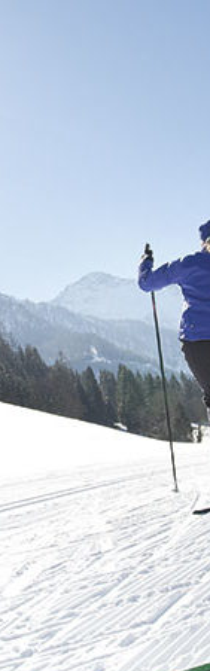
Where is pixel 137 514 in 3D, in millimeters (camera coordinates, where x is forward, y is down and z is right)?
(4136, 1339, 243)

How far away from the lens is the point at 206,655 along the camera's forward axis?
5.75 ft

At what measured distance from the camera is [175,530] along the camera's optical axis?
3511mm

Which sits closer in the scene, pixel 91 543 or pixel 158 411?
pixel 91 543

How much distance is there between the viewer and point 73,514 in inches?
173

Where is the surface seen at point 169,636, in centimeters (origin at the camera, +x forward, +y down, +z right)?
(194, 105, 22)

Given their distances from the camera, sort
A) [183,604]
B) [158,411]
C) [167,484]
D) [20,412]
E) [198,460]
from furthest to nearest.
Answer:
[158,411] → [20,412] → [198,460] → [167,484] → [183,604]

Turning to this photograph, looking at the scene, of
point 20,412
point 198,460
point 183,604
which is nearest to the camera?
point 183,604

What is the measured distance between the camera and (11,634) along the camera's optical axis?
2095mm

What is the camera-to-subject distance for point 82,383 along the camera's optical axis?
77.0 meters

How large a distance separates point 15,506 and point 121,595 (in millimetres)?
2776

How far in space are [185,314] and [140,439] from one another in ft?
46.4

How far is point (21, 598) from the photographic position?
248 centimetres

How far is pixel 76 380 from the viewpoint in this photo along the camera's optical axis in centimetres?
7567

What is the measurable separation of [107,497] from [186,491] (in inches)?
27.9

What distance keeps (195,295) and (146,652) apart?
125 inches

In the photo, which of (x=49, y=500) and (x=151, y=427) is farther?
(x=151, y=427)

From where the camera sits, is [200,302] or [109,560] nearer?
[109,560]

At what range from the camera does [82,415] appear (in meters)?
69.6

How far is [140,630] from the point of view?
2.02 meters

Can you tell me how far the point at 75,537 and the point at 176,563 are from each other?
0.96 metres

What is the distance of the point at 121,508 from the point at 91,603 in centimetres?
213

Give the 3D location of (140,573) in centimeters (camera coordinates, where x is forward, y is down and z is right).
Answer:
(271, 117, 17)
